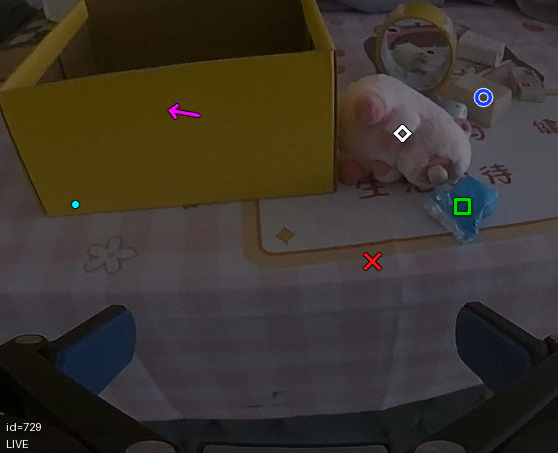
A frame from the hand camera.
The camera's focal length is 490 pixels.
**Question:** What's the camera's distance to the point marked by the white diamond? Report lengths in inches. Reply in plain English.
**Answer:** Relative to the camera, the point marked by the white diamond sits at a depth of 13.3 inches.

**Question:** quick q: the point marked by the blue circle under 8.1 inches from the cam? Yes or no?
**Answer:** No

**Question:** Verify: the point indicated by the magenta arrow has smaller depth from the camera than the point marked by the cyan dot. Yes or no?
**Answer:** Yes

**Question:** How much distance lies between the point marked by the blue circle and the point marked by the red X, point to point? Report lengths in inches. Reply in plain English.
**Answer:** The point marked by the blue circle and the point marked by the red X are 8.6 inches apart.

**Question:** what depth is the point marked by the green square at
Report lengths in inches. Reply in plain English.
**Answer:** The depth at the point marked by the green square is 13.2 inches.

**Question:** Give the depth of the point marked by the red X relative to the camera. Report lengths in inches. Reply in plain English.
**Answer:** The point marked by the red X has a depth from the camera of 12.9 inches.

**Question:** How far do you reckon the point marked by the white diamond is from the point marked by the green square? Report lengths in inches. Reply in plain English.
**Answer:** The Euclidean distance from the point marked by the white diamond to the point marked by the green square measures 2.7 inches.

